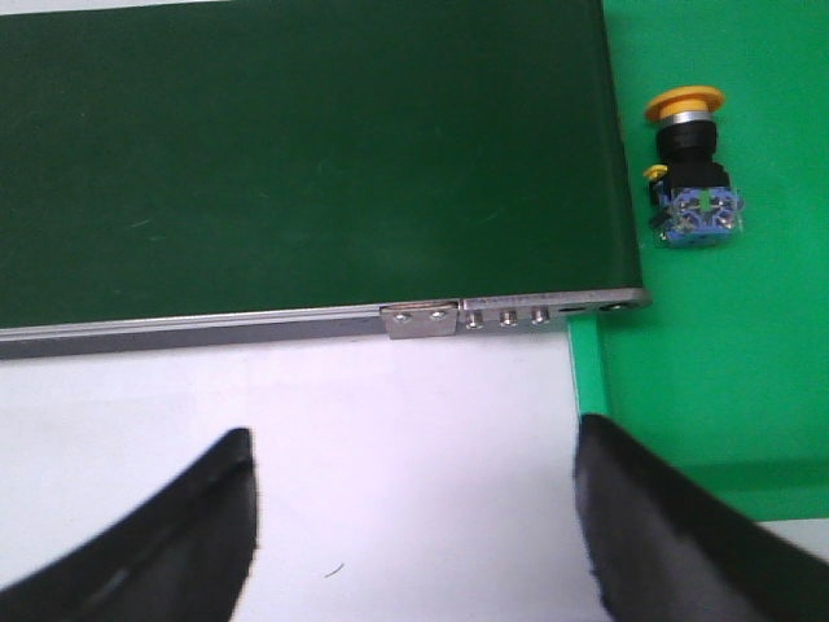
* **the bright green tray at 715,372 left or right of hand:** Right
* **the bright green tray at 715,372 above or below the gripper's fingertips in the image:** Above
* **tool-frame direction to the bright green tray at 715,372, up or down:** Down
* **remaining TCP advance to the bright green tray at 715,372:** 192 mm
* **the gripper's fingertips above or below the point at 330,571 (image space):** Above
